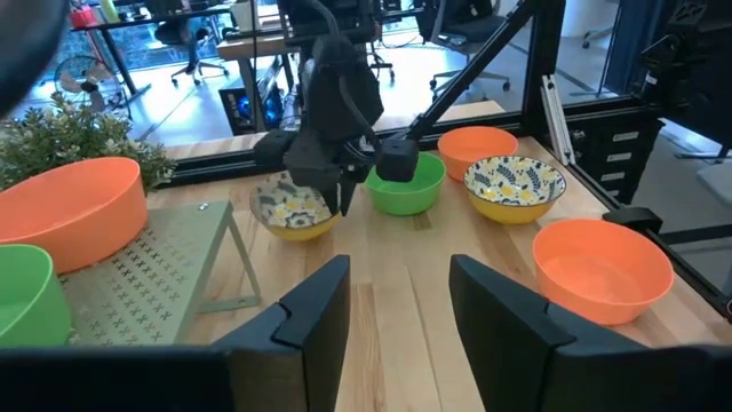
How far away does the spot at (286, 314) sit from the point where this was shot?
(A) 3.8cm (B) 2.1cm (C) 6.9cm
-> (C) 6.9cm
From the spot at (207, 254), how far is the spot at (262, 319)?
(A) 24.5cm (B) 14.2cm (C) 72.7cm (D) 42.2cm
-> (A) 24.5cm
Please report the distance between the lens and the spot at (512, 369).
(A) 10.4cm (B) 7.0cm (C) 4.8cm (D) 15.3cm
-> (B) 7.0cm
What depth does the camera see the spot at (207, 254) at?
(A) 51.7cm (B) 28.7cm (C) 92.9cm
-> (B) 28.7cm
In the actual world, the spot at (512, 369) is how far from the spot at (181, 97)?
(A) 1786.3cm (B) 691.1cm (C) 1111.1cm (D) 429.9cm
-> (D) 429.9cm
